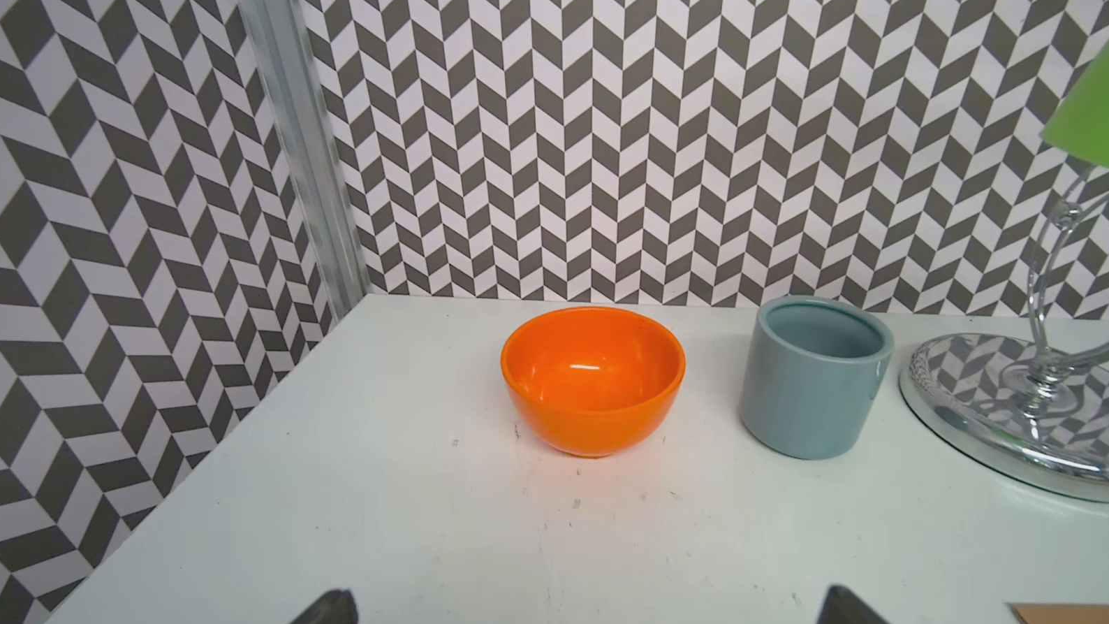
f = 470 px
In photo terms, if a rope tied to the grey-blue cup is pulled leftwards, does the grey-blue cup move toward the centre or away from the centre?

Toward the centre

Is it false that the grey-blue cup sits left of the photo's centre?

Yes

